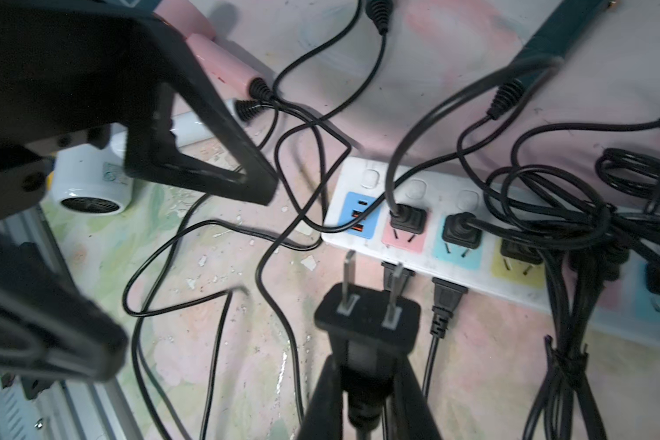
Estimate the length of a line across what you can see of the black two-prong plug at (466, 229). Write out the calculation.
Physical span: about 2.7 cm
Edge pixels: (444, 224), (481, 233)
Span in the image = sqrt((481 - 444)^2 + (233 - 224)^2) = 38 px
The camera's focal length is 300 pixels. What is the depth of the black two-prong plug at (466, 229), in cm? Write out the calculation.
Distance from the camera = focal length * physical span / span in the image = 300 * 2.7 / 38 = 21.3 cm
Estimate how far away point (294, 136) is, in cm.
34.2
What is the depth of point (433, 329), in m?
0.222
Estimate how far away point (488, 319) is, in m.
0.231
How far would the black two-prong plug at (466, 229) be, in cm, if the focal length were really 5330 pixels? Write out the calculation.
Distance from the camera = focal length * physical span / span in the image = 5330 * 2.7 / 38 = 378.7 cm
